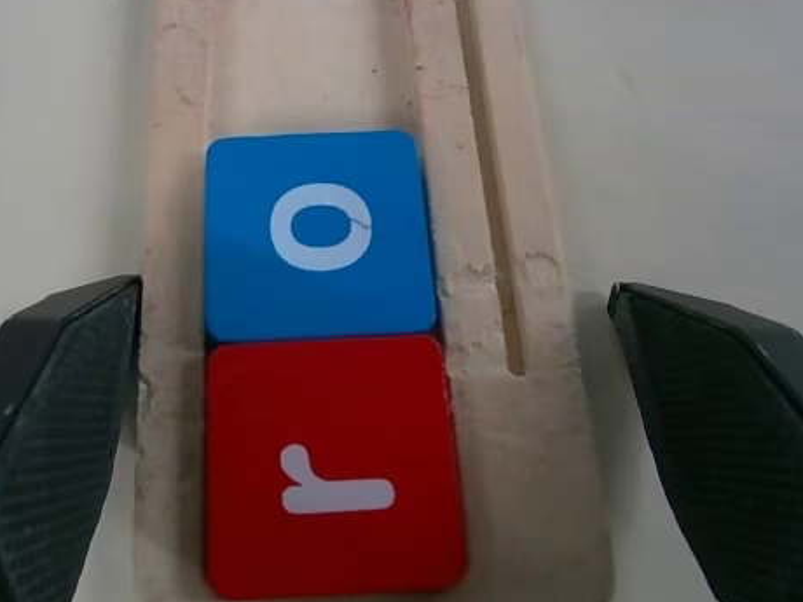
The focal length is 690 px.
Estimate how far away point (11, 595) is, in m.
0.061
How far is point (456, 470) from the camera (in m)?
0.086
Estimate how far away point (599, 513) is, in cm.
8.8
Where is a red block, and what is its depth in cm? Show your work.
Pixel: (332, 459)
Edges: (325, 341), (337, 594)
Apparent size = √((337 − 325)² + (594 − 341)²) = 253 px
Physical size ≈ 3.0 cm
Distance = focal length × physical size / apparent size = 690 × 3.0 / 253 = 8.2 cm
